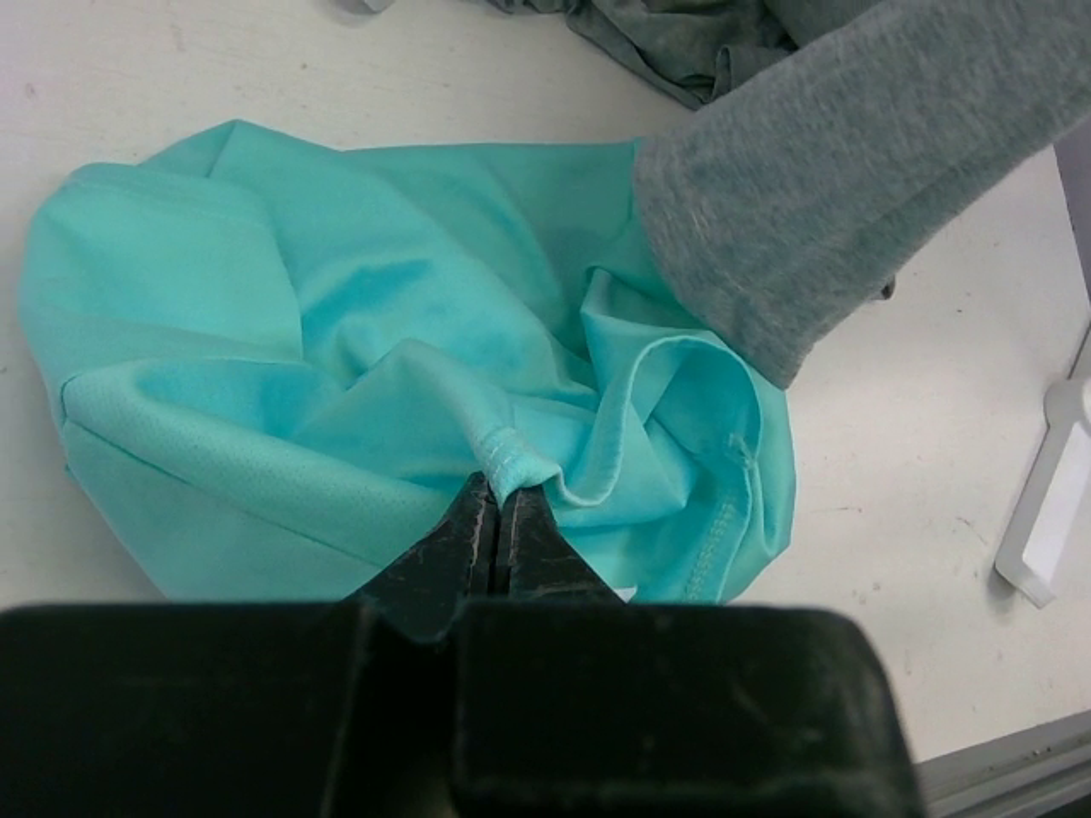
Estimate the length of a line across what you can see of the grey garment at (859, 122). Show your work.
Actual size ≈ 8.6 cm
Opposite edges: (797, 53), (947, 219)
Size in pixels = √((947 - 797)² + (219 - 53)²) = 224 px
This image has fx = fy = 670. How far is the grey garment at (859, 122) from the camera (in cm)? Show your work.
Depth = focal length × actual size / size in pixels = 670 × 8.6 / 224 = 25.7 cm
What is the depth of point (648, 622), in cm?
3.4
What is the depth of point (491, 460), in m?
0.137
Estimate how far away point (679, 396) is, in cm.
27.6
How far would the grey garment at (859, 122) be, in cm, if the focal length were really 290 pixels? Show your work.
Depth = focal length × actual size / size in pixels = 290 × 8.6 / 224 = 11.1 cm
